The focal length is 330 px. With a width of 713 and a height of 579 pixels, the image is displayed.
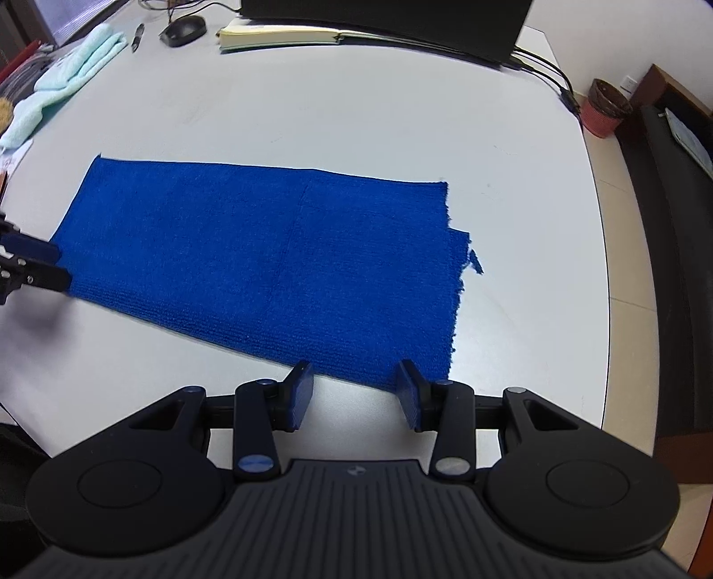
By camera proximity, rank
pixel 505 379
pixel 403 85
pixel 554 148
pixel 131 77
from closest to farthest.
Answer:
pixel 505 379 < pixel 554 148 < pixel 403 85 < pixel 131 77

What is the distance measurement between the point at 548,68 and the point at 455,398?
0.44m

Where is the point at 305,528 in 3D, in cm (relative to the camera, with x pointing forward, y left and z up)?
(4.1, 0.7, -3.7)

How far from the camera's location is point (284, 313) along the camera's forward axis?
0.19 m

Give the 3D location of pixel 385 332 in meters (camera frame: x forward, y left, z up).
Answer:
(0.186, -0.019, -0.024)

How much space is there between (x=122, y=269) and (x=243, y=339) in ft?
0.38

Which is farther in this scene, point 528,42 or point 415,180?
point 528,42

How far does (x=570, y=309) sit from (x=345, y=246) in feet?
0.52

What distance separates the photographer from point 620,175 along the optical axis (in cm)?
122.6

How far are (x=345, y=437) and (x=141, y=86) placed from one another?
0.44 meters

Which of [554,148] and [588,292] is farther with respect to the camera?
[554,148]

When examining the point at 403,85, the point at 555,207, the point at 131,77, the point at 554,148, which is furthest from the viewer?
the point at 131,77

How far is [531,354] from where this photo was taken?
0.601 ft

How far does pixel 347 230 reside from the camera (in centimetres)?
21.0

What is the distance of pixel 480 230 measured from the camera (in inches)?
8.41

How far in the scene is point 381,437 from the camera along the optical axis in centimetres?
16.8

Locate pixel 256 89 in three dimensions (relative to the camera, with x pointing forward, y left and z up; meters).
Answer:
(0.274, 0.094, 0.196)

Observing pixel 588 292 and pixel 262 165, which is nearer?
pixel 588 292

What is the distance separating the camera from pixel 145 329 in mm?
190

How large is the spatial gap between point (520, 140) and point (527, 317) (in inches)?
6.50

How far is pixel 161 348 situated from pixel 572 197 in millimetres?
330

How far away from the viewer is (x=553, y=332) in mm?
188

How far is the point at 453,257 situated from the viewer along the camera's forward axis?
8.09 inches
